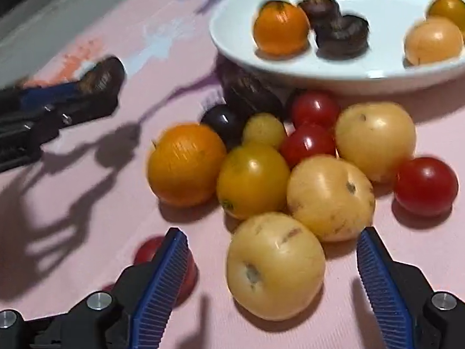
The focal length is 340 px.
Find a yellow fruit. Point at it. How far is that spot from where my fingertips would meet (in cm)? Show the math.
Where the fingertips would meet: pixel (276, 241), depth ≈ 12.9 cm
Yellow fruit: pixel (274, 266), depth ≈ 11.5 cm
Ahead = object depth − fingertip depth = 11.5 − 12.9 = -1.4 cm
Right of the fingertips ≈ -0.1 cm
Down from the fingertips ≈ 0.5 cm
Distance = √(ahead² + right² + down²) = √((-1.4)² + (-0.1)² + 0.5²) = 1.5 cm
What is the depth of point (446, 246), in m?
0.139
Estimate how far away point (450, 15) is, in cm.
21.5
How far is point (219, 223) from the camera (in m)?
0.179
